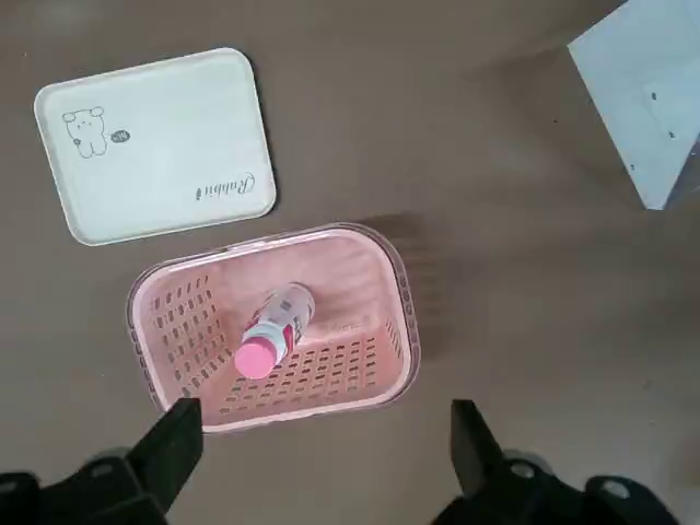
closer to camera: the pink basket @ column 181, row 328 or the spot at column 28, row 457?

The nearer one is the pink basket @ column 181, row 328.

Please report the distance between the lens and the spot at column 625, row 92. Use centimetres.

It's about 47.9 centimetres away.

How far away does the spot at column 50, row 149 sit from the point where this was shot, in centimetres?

Somewhere near 58.7 centimetres.

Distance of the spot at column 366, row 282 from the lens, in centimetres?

Close to 59.8 centimetres.

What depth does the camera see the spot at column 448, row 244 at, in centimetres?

It's roughly 58.6 centimetres from the lens.

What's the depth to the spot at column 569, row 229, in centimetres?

Close to 57.3 centimetres.

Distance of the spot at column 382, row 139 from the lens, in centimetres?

Depth: 56.4 centimetres.

